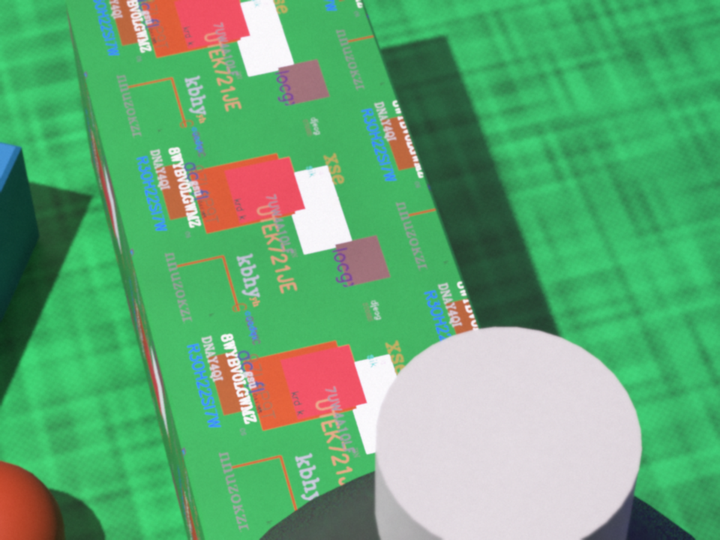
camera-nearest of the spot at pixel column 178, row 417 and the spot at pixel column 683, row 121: the spot at pixel column 178, row 417
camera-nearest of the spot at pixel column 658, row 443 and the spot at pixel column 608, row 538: the spot at pixel column 608, row 538
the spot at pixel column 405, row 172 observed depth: 584mm
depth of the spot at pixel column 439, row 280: 564mm
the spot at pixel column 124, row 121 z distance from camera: 594mm
